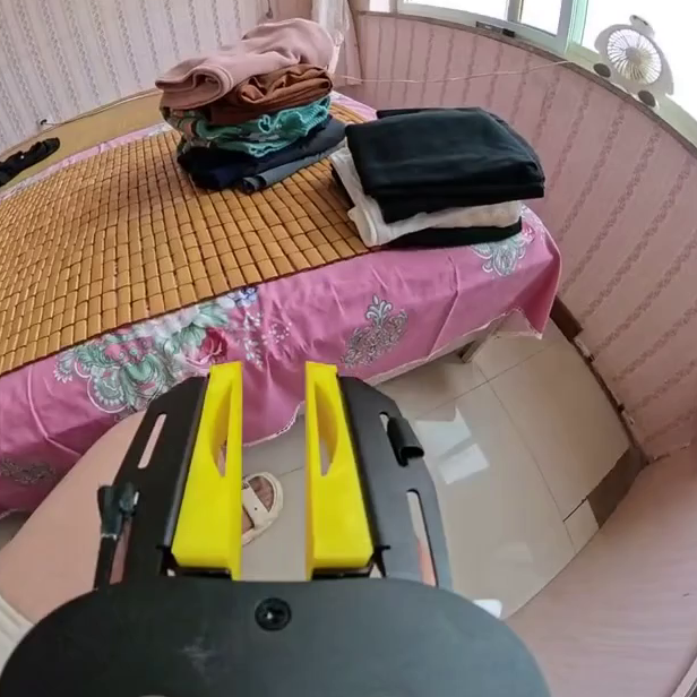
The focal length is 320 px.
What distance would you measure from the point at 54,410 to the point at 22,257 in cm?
52.3

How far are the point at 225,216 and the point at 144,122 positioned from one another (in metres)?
1.06

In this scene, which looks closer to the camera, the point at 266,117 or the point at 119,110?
the point at 266,117

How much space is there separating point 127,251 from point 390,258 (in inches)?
20.78

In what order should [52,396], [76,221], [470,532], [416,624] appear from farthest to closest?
[470,532] → [76,221] → [52,396] → [416,624]

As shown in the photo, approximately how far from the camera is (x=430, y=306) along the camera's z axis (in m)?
0.62

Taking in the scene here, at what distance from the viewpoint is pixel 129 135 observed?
93.5cm

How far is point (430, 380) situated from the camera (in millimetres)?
1217

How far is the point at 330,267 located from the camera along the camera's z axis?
0.55m

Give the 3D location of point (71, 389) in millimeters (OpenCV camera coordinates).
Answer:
(-422, 61, 362)

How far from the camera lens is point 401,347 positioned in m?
0.68

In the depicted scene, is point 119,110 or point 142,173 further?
point 119,110

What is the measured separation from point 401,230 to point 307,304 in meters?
0.23

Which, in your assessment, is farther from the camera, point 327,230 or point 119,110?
point 119,110

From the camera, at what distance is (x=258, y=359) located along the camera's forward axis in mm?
478

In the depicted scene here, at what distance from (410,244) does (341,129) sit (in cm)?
46.4

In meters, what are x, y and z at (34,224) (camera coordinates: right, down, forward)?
(-0.879, -0.389, 0.575)

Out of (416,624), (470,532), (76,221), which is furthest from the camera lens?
(470,532)

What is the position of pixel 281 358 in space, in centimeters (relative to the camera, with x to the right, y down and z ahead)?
(-10.7, 1.5, 49.8)

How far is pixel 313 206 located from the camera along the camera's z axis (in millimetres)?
651

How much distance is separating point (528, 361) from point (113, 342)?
1.54 metres

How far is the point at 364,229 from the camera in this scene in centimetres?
57.0

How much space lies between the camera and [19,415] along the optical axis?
320 mm
